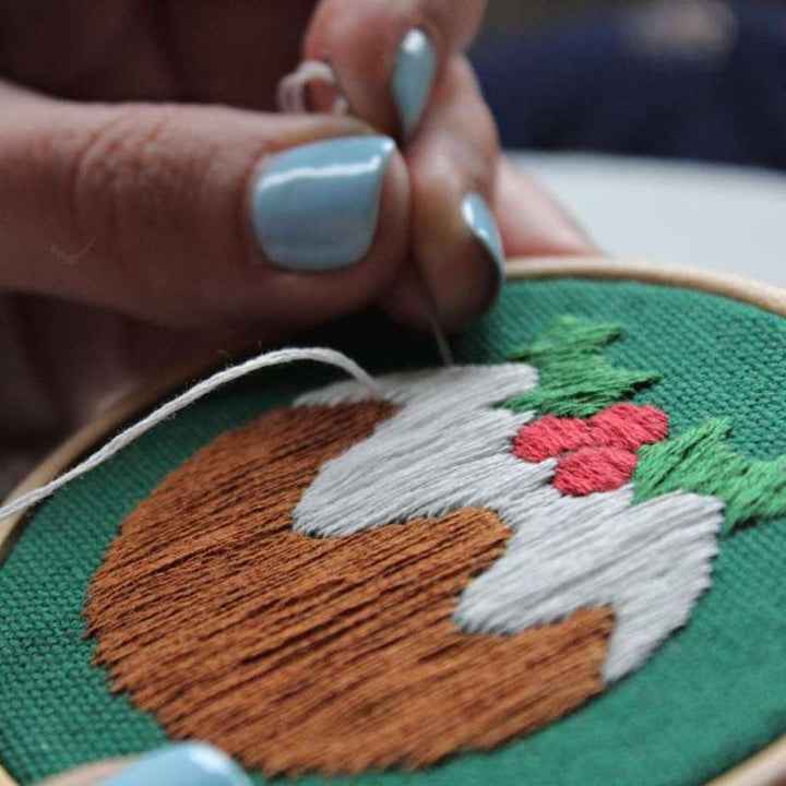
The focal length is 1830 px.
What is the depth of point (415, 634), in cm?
14.6
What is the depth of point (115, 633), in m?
0.153
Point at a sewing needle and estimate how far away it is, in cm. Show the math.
Pixel: (433, 318)
Edge pixels: (416, 264), (449, 365)
Span in pixels = √((449 - 416)² + (365 - 264)²) = 106 px
Physical span ≈ 1.0 cm
Depth = focal length × physical span / span in pixels = 1830 × 1.0 / 106 = 17.3 cm
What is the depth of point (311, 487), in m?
0.161
